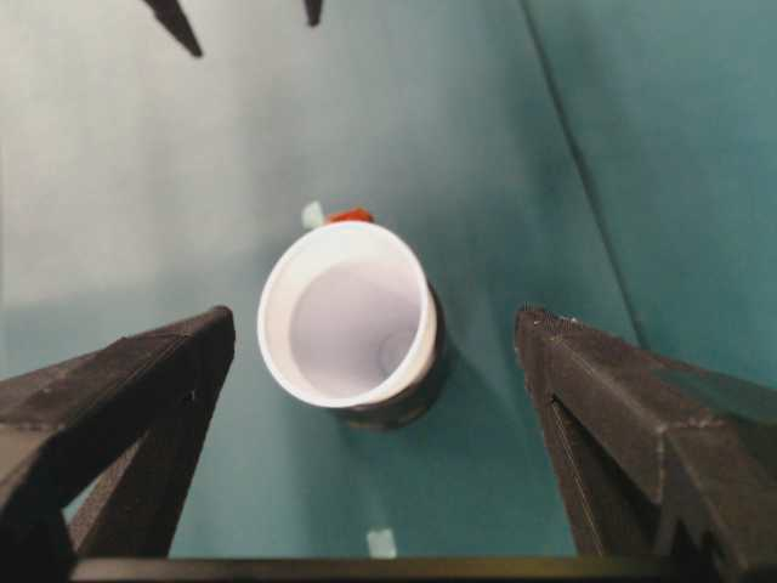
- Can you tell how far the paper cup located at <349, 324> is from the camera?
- 37.5 centimetres
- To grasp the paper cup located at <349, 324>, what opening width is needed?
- 8.2 centimetres
